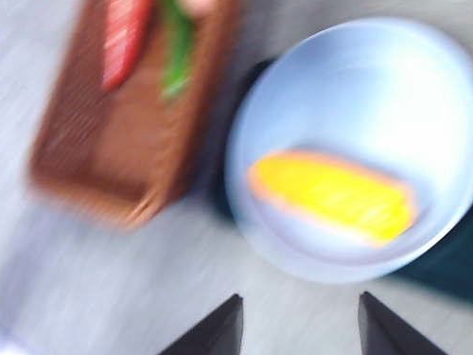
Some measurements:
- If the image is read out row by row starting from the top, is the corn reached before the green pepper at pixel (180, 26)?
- no
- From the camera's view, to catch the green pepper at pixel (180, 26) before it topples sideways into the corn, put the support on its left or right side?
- right
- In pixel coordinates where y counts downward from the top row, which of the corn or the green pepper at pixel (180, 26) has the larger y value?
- the corn
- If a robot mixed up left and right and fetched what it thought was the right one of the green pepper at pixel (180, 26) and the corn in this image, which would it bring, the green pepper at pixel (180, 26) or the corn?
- the green pepper
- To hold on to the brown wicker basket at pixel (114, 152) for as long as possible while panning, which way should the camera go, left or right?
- left
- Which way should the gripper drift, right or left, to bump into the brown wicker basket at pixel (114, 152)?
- left
